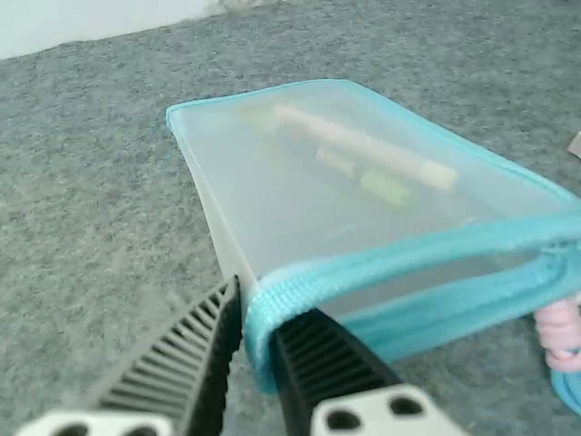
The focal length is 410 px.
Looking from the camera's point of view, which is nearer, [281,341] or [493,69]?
[281,341]

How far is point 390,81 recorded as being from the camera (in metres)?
0.31

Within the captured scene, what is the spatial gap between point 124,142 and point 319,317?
230 mm

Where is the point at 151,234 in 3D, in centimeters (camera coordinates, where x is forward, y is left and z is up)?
(23.5, 7.9, -0.9)

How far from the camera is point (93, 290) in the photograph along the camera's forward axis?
21.5 cm

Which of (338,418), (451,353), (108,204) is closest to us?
(338,418)

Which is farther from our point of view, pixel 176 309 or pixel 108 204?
pixel 108 204

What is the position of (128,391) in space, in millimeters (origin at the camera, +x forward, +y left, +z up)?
(81, 32, -34)

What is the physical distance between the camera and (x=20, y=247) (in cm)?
23.8

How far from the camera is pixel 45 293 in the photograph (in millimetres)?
216

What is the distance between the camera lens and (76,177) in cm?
27.0

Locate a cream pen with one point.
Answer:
(363, 146)

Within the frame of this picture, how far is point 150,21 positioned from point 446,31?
26.2cm

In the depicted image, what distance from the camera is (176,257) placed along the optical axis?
22.4cm

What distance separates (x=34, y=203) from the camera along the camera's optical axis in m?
0.26

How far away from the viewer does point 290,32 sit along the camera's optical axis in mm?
359

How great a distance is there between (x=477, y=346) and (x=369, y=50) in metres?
0.24

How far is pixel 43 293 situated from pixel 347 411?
0.655 ft

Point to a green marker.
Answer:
(374, 184)
